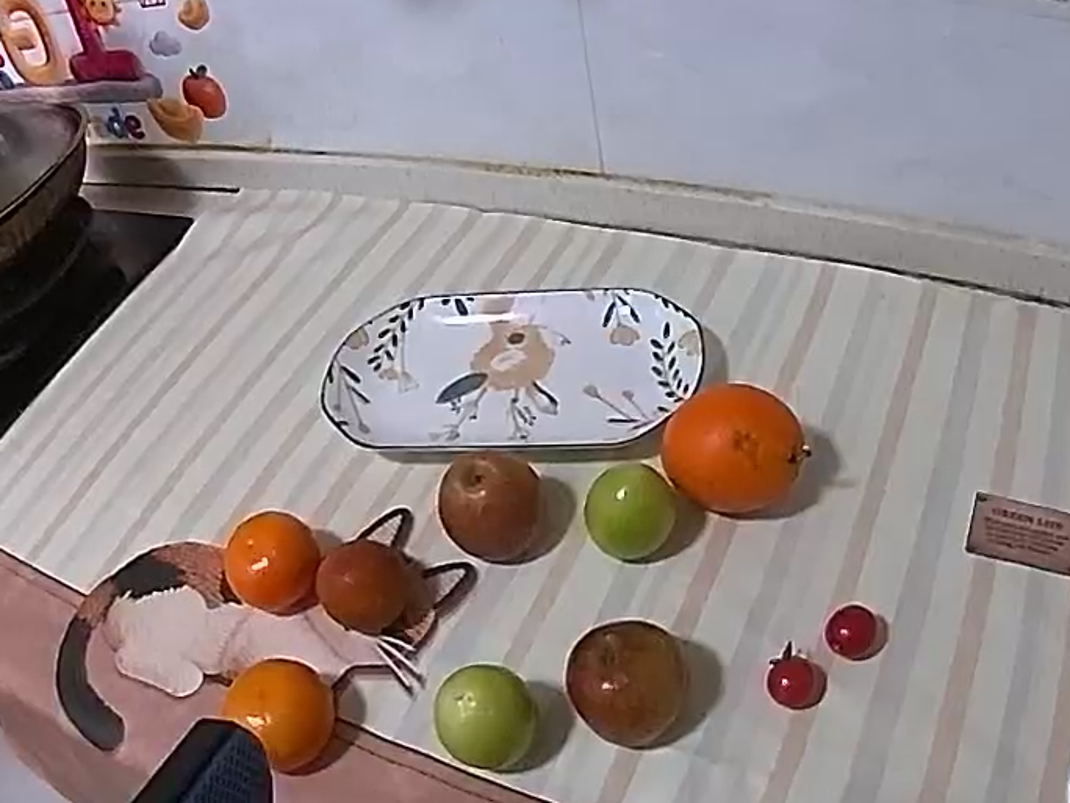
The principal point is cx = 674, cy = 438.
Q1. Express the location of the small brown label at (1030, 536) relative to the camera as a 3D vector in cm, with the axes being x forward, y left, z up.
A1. (57.5, -22.4, -5.3)

